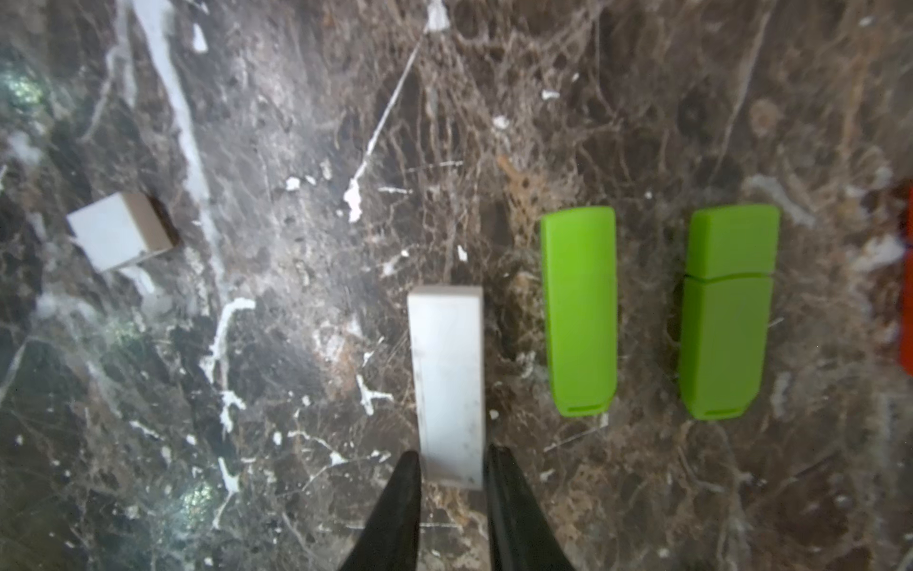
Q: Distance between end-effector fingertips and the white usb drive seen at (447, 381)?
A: Approx. 2.9 centimeters
